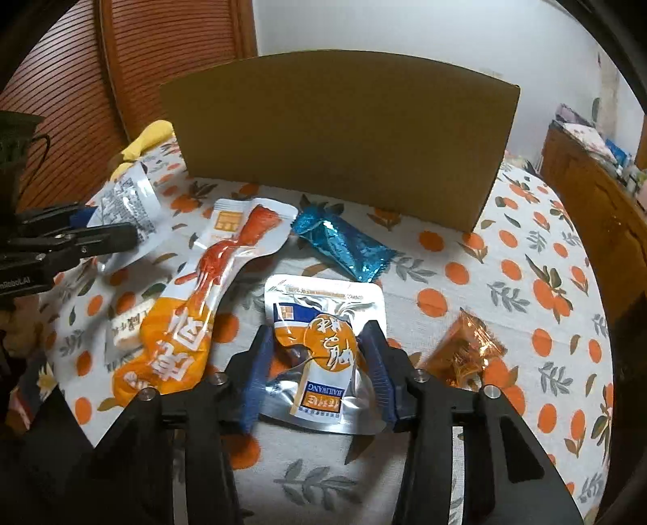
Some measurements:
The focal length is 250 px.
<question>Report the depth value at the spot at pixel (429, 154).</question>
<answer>141 mm</answer>
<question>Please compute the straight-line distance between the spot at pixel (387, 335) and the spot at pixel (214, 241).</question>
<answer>124 mm</answer>
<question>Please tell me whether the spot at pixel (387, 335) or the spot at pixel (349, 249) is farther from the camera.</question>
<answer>the spot at pixel (349, 249)</answer>
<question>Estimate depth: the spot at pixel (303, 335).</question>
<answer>108 mm</answer>
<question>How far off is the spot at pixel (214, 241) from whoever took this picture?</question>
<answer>159 mm</answer>
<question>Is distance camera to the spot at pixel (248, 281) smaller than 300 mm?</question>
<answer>yes</answer>
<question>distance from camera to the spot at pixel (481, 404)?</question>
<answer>59 mm</answer>
